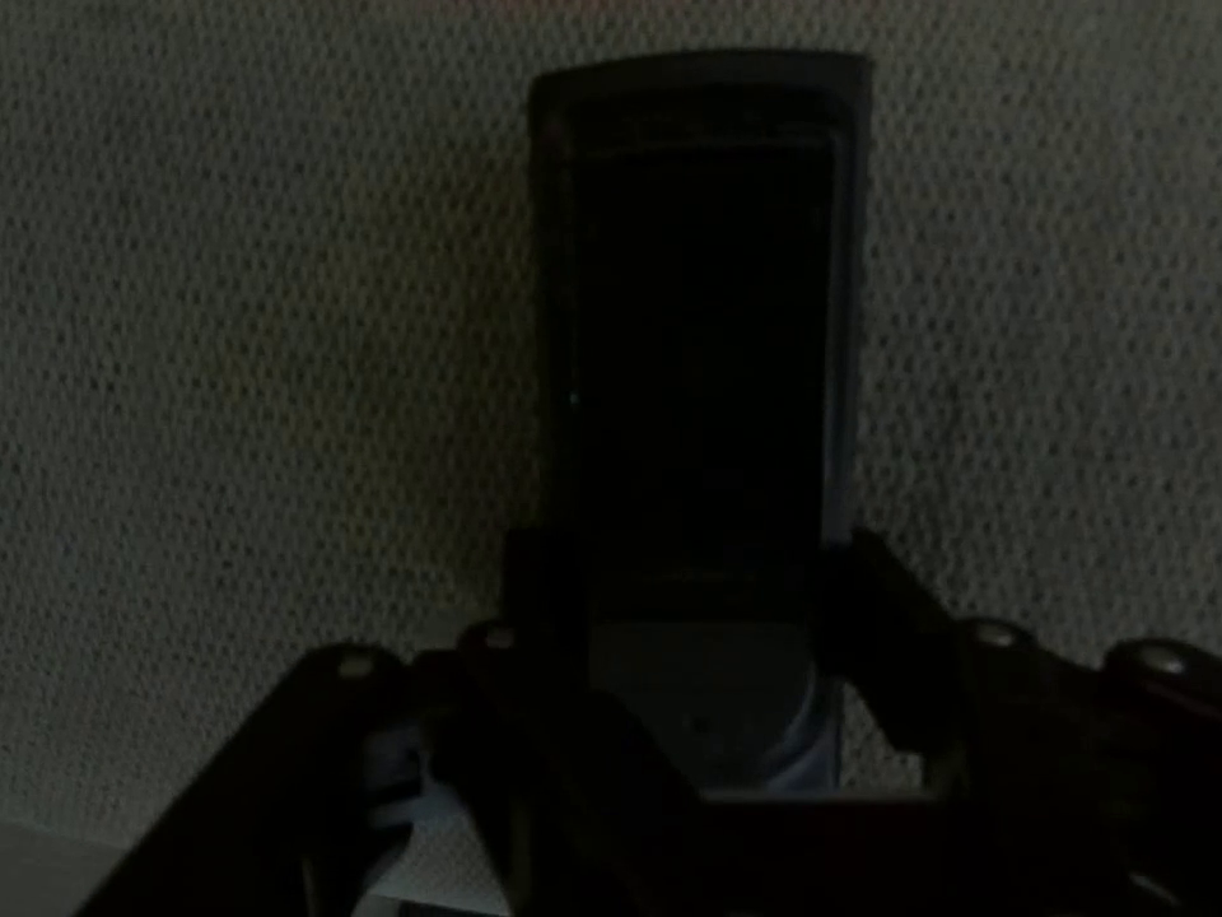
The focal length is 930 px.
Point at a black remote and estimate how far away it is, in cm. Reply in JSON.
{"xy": [704, 371], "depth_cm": 14.8}
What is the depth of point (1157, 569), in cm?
16.4
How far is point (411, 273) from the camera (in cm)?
16.8
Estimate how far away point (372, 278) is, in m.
0.17
